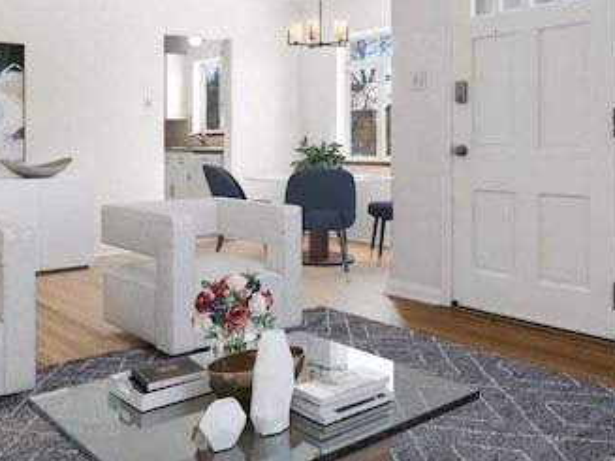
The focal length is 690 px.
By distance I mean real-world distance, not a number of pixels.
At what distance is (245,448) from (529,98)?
2.87 m

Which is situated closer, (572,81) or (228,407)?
(228,407)

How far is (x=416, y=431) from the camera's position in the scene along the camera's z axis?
257 centimetres

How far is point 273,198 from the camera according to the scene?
767 cm

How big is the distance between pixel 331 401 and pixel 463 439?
0.88 meters

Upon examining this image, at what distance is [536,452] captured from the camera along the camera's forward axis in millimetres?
2440

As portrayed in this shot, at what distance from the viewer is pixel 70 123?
233 inches

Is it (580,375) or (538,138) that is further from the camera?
(538,138)

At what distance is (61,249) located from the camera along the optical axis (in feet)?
17.9

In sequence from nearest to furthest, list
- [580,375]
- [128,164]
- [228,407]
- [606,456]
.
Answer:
1. [228,407]
2. [606,456]
3. [580,375]
4. [128,164]

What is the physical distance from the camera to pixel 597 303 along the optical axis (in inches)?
148

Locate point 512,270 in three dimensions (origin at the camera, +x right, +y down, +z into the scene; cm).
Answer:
(117, 21, 410)

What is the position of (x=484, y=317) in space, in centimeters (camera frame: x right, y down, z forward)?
(102, 49, 420)

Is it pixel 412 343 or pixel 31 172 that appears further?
pixel 31 172

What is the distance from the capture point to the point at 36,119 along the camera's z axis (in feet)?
18.6

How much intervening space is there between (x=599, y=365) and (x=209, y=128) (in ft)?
19.8

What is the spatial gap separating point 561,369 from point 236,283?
6.39ft

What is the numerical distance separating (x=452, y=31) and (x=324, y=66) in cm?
339

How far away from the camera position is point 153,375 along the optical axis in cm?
196

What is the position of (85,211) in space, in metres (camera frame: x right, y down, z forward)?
(-1.83, -0.16, 5.56)

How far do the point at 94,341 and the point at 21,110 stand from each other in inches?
112

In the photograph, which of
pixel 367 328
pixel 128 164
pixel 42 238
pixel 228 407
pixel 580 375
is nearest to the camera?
pixel 228 407

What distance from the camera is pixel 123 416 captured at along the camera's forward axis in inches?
73.8
